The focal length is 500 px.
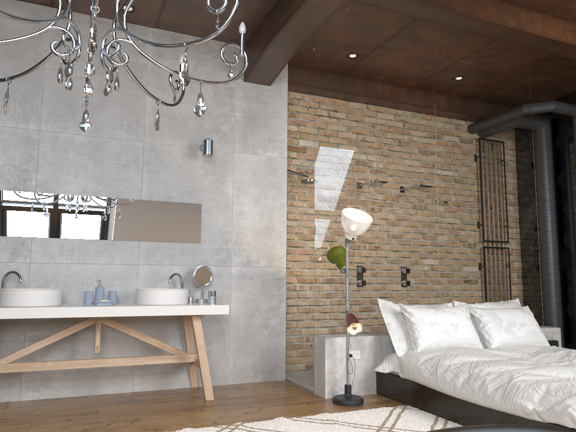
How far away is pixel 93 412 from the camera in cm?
368

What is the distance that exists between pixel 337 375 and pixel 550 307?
3.43m

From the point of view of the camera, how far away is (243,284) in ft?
15.9

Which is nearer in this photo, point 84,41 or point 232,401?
point 232,401

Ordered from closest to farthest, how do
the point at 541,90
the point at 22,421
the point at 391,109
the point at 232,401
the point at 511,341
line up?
the point at 22,421 → the point at 232,401 → the point at 511,341 → the point at 391,109 → the point at 541,90

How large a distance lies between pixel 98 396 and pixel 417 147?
148 inches

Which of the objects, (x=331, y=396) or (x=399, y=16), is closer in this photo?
(x=331, y=396)

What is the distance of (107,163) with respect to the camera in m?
4.47

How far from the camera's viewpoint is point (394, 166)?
4943 mm

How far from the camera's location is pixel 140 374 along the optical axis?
14.4 ft

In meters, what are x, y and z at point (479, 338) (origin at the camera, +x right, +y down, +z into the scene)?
(1.66, 1.07, 4.34)

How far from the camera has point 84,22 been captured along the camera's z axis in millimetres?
4527

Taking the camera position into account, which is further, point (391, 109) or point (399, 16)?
point (391, 109)

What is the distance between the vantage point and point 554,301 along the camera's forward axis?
20.2ft

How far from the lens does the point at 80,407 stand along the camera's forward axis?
3804mm

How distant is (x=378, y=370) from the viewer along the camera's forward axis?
4.18 m

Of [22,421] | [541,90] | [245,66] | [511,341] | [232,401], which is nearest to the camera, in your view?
[245,66]

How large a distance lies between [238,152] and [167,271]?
1.36 m

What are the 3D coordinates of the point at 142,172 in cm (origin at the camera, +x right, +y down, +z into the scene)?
(-134, -40, 459)

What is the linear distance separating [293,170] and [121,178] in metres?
1.96

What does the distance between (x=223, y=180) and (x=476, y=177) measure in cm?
269

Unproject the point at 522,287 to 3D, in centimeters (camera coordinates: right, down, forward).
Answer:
(255, 78, 544)

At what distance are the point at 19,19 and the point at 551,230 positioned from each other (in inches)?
244
